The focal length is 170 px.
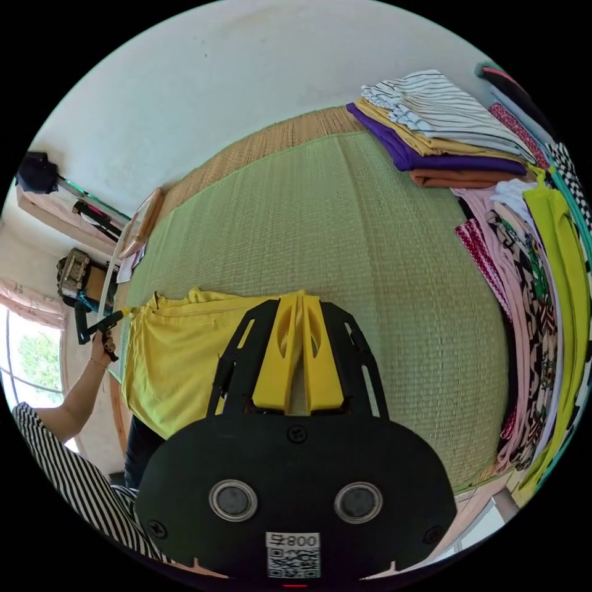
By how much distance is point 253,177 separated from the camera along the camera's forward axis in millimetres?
426

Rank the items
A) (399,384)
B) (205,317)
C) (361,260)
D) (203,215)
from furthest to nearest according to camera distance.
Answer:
(203,215), (205,317), (361,260), (399,384)

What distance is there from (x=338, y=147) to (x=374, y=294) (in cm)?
39.6

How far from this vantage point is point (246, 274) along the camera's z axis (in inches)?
13.43

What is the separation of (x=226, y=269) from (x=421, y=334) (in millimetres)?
389

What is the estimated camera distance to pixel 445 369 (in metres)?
0.175

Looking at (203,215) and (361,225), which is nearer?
(361,225)

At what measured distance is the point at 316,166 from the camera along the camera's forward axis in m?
0.344

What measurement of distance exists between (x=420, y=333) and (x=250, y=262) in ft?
1.075

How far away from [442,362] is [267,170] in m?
0.585

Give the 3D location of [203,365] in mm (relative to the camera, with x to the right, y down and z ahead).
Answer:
(-192, 130, 310)

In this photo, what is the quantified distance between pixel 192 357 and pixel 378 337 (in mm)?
369

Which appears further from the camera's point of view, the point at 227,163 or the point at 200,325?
the point at 227,163

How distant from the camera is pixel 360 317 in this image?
0.237 meters

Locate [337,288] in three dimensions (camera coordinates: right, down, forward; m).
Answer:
(0.059, -0.019, 0.262)

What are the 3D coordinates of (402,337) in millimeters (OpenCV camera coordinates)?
(142, 48, 209)

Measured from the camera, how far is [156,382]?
1.227ft

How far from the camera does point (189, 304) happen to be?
0.374 meters

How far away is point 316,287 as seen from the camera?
0.901 ft

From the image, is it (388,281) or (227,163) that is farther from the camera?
(227,163)

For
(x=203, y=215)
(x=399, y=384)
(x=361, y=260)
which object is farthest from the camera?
(x=203, y=215)

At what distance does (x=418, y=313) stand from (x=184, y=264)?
580 mm

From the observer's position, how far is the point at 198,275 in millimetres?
410
